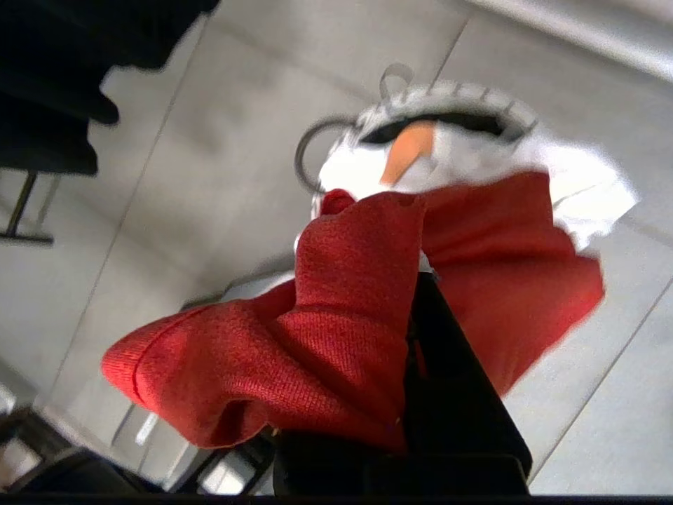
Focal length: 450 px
### Along the viewing direction, how far away is the spot at pixel (34,324) (centimeters)?
139.5 cm

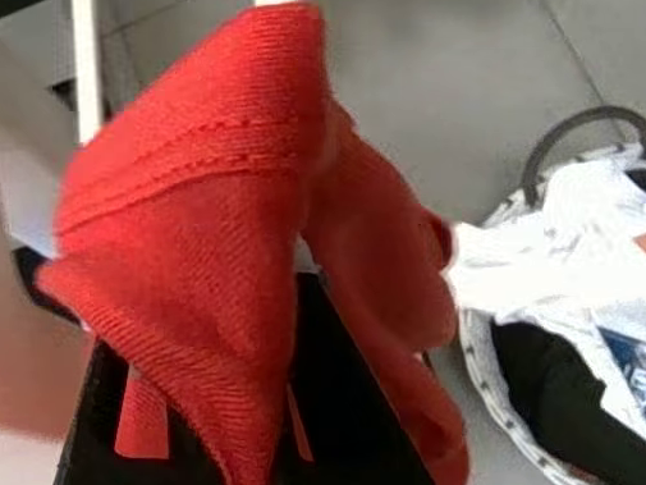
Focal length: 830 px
### Along the viewing direction, how far away is the spot at pixel (494,159) (centimeters)?
124.6 cm

